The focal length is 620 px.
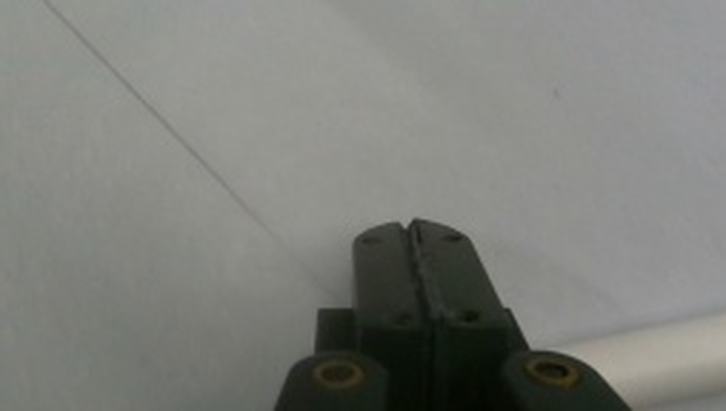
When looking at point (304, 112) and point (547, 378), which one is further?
point (304, 112)

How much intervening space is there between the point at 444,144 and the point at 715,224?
0.053m

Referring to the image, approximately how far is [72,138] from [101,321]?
0.128ft

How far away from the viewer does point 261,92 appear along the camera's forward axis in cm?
12.9

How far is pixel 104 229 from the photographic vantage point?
121mm

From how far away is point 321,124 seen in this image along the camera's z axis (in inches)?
4.99

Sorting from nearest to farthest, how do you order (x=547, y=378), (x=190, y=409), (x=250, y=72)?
(x=547, y=378) → (x=190, y=409) → (x=250, y=72)

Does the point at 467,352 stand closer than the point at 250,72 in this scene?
Yes

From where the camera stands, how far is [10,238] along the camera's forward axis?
0.122m

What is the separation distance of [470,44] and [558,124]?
0.081 feet

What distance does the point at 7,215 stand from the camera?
12.3 cm

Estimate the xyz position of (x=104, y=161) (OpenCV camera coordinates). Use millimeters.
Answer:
(-53, -9, 126)

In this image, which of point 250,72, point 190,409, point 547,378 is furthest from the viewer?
point 250,72

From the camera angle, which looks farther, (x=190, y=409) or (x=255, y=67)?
(x=255, y=67)

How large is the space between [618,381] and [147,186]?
0.311 ft

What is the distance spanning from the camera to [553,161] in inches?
4.83

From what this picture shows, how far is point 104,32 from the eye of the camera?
135 millimetres

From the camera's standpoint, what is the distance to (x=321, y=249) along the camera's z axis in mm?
119

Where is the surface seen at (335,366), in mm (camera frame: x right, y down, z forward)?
(-3, 19, 70)

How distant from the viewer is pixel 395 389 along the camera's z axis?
7.4cm

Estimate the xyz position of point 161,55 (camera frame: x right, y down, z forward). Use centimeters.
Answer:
(-4.3, -3.2, 13.3)

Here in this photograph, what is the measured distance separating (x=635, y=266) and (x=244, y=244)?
0.242 ft
